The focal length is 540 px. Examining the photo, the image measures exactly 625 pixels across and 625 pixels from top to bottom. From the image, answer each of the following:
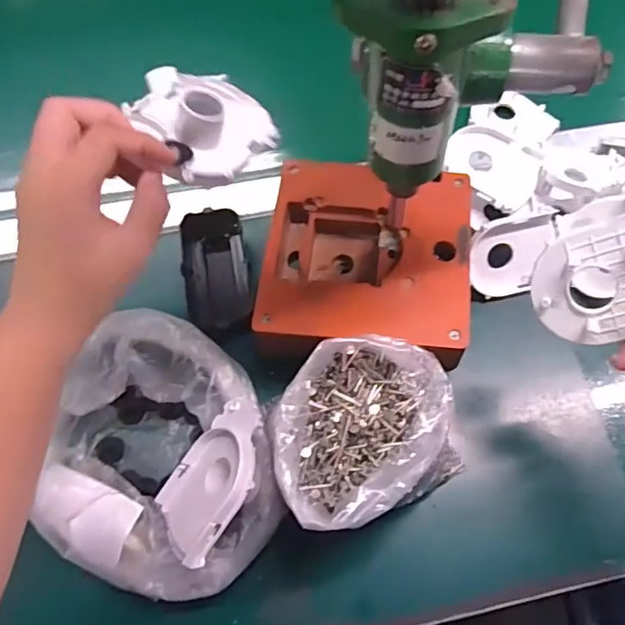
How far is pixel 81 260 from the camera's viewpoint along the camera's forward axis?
0.917 ft

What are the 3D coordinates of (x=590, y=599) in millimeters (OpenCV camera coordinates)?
(271, 279, 497)

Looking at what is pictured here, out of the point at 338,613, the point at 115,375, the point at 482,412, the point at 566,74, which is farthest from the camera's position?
the point at 482,412

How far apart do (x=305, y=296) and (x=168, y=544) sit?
0.628 feet

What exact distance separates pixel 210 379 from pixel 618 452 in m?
0.307

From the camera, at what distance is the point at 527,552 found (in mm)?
409

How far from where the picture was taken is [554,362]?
1.477ft

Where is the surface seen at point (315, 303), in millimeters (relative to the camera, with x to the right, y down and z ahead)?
(4, -6, 395)

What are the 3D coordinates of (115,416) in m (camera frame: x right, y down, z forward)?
(-0.148, 0.079, 0.431)

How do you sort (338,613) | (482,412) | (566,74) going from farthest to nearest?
1. (482,412)
2. (338,613)
3. (566,74)

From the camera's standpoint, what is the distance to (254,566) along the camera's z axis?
15.08 inches

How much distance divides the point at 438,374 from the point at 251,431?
0.425 feet

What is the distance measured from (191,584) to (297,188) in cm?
29.0

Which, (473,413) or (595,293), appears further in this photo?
(473,413)

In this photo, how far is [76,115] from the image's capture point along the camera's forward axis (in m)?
0.295

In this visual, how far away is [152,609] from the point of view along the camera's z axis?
14.72 inches

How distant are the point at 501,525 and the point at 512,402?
10.6 centimetres

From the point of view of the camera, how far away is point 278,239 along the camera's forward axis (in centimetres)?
41.4

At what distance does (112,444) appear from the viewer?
16.82 inches

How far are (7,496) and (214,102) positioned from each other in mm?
243

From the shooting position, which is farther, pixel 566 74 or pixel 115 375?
pixel 115 375

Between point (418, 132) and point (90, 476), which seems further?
point (90, 476)

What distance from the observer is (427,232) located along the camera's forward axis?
1.318ft
